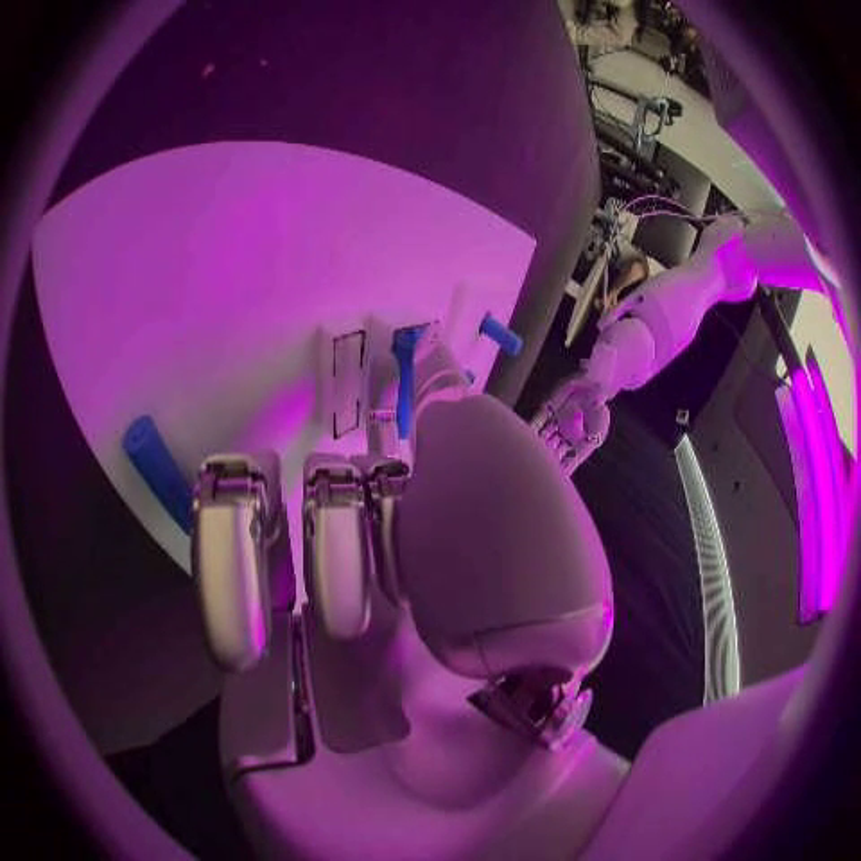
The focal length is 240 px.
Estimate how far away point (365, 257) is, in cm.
10.8
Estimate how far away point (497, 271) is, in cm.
21.7
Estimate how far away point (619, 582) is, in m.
0.874
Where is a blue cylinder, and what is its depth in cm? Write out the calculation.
Position in the image: (510, 341)
Edge pixels: (483, 321), (521, 351)
Apparent size = sqrt((521 - 483)^2 + (351 - 321)^2) = 48 px
Actual size ≈ 4.3 cm
Distance from the camera = focal length * actual size / apparent size = 240 * 4.3 / 48 = 21.5 cm
